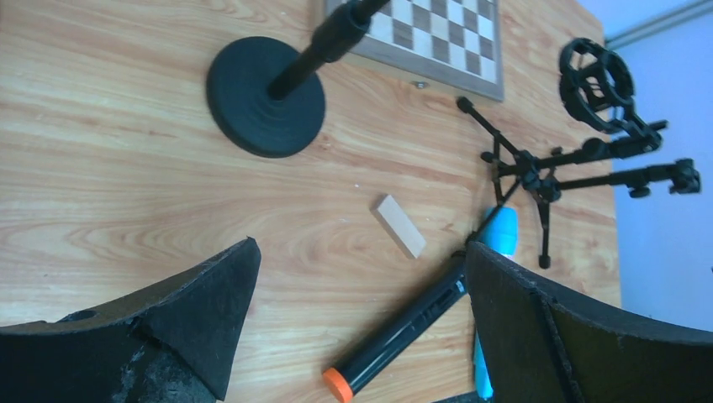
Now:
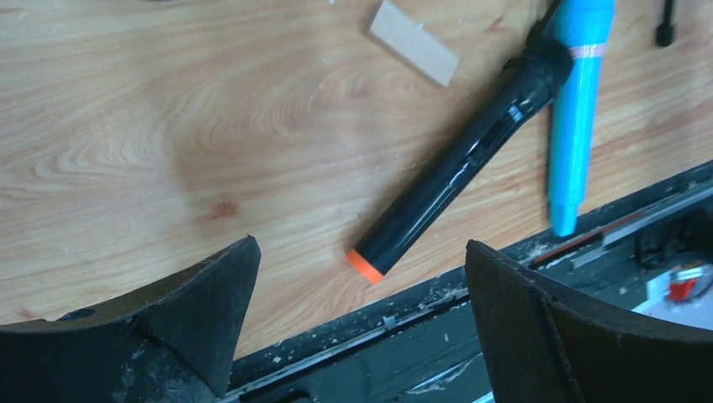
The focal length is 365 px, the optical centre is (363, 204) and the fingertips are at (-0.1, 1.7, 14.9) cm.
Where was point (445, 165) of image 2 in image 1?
[410, 312]
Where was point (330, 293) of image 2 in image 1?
out of view
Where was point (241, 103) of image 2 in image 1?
[283, 232]
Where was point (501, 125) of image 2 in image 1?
[451, 292]
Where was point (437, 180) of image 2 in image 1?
[403, 323]
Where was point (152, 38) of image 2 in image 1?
[245, 175]
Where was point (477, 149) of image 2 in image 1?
[433, 305]
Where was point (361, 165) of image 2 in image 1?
[349, 300]
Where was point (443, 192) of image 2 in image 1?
[406, 334]
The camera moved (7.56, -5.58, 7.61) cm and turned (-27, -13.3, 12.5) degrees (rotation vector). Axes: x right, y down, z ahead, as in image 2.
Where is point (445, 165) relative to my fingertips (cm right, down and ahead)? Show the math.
In image 1: (410, 312)
Lens distortion: small
With the camera's turn undone = (410, 312) rotated by (27, 13.3, -12.5) degrees = (504, 115)
Disparity in x = 504 − 445 = 59 px
Pixels from centre = 504 − 363 = 141 px
Depth = (focal length × move right − pixels from centre × move ahead) ÷ disparity = (365 × 7.56 − 141 × 7.61) ÷ 59 = (2759.4 − 1073.01) ÷ 59 = 1686.39 ÷ 59 = 28.6 cm
Right of the camera = (x − centre x) × depth ÷ focal length = (445 − 363) × 28.6 ÷ 365 = 6.4 cm
Down from the camera = (y − centre y) × depth ÷ focal length = (165 − 204) × 28.6 ÷ 365 = -3.1 cm
From the fingertips = (right, down, depth) − fingertips = (6.4, -3.1, 28.6) − (-0.1, 1.7, 14.9) = (6.5, -4.8, 13.7) cm
If I closed now, would that point be between the fingertips? no
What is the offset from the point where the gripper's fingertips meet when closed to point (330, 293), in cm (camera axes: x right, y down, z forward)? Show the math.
In image 1: out of view, so can't triangulate
Depth ≈ 29.6 cm
Right of the camera = (x − centre x) × depth ÷ focal length = (330 − 363) × 29.6 ÷ 365 = -2.7 cm
Down from the camera = (y − centre y) × depth ÷ focal length = (293 − 204) × 29.6 ÷ 365 = 7.2 cm
From the fingertips = (right, down, depth) − fingertips = (-2.7, 7.2, 29.6) − (-0.1, 1.7, 14.9) = (-2.6, 5.5, 14.7) cm
If I closed now, would that point be between the fingertips? no
